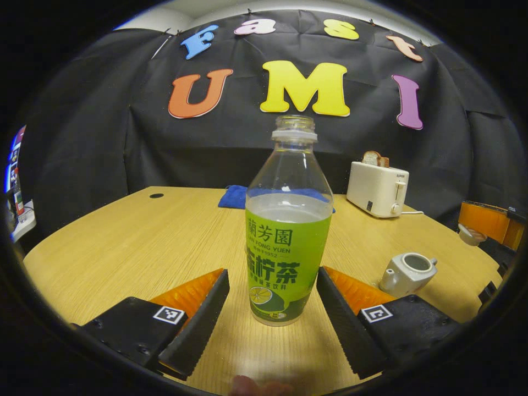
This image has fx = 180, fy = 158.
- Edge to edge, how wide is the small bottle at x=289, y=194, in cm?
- About 5.2 cm
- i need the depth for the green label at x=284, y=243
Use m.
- About 0.101 m
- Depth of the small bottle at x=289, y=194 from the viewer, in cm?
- About 9.9 cm
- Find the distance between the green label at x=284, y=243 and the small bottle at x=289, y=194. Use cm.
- About 3.3 cm
